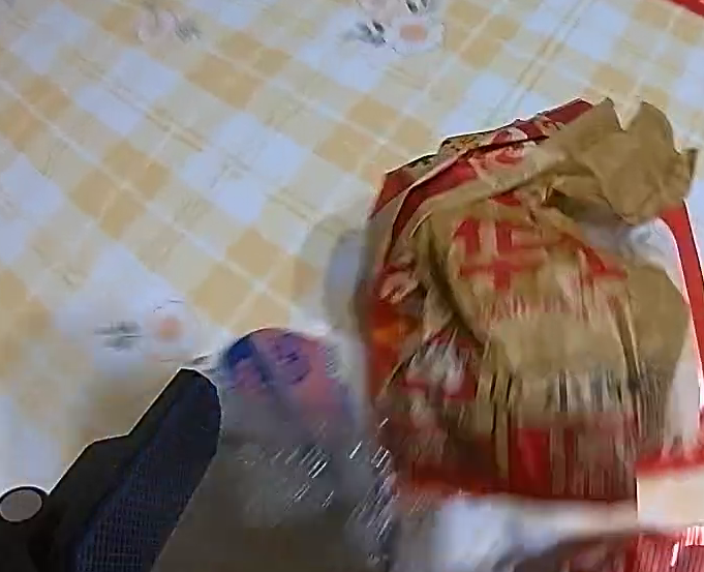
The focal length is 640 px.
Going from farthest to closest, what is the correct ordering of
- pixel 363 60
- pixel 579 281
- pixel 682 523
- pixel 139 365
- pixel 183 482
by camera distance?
1. pixel 363 60
2. pixel 139 365
3. pixel 682 523
4. pixel 579 281
5. pixel 183 482

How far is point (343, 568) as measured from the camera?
202 millimetres

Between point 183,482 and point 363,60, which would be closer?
point 183,482

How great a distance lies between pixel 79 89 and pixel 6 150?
6.4 centimetres

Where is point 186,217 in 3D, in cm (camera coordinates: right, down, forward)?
(-9.0, -3.4, 33.6)

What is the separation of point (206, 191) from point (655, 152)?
231mm

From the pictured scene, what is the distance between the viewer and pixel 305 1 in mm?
400

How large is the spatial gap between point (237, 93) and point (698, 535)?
335 mm

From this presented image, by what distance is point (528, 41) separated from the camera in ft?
1.209

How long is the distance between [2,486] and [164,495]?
0.807 feet

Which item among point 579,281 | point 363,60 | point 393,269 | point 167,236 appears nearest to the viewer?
point 579,281

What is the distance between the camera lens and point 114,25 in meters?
0.408

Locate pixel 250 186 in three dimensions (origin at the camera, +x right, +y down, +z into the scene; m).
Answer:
(-0.056, -0.052, 0.341)

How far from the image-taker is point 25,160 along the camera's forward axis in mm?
364

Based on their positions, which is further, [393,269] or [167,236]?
[167,236]

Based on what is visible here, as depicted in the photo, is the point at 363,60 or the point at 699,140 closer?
the point at 699,140

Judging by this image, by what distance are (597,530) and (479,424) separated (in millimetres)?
122

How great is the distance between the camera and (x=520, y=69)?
359 mm

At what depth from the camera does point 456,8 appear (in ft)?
1.265

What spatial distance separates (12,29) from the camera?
42.2 centimetres

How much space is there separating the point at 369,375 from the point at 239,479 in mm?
64

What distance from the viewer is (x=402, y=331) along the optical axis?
8.13 inches

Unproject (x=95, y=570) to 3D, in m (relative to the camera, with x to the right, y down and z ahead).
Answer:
(-0.036, 0.040, 0.077)
